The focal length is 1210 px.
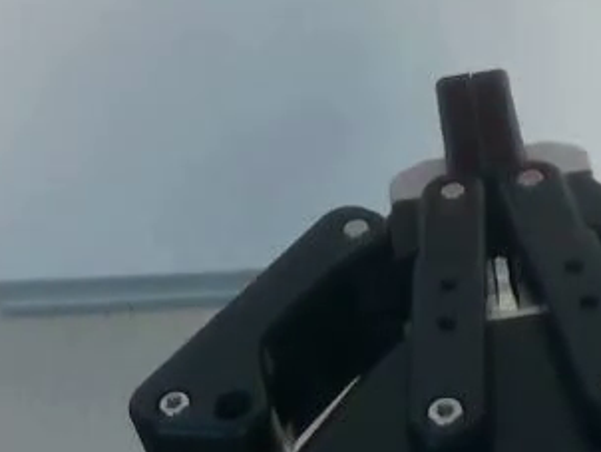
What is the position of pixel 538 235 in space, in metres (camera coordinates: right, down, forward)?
(0.034, 0.001, 0.173)

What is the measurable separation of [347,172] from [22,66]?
111 millimetres

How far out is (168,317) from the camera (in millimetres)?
475

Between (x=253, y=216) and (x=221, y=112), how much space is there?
0.149 feet

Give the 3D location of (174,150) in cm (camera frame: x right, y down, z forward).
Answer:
(-4.3, -2.5, 41.4)

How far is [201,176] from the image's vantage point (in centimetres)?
42.1

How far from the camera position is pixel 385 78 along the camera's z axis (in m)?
0.388

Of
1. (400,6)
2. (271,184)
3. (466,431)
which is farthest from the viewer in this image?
(271,184)

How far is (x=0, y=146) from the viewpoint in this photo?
0.418 metres

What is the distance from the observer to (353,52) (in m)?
0.382

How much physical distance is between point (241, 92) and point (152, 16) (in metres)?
0.038

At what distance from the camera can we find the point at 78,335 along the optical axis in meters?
0.487

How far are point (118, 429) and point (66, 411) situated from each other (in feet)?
0.077

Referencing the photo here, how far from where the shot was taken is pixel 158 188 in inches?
16.76

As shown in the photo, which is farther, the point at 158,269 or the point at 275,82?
the point at 158,269

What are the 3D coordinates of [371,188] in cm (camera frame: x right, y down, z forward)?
(2.4, -1.3, 41.8)

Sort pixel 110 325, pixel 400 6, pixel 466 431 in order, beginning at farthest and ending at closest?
pixel 110 325 > pixel 400 6 > pixel 466 431

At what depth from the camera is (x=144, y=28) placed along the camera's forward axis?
382 mm

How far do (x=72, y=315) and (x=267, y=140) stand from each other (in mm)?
118

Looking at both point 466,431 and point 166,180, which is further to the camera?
point 166,180

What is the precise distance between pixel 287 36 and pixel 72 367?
0.191 metres

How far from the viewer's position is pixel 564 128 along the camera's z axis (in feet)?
1.297

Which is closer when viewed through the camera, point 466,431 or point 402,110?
point 466,431
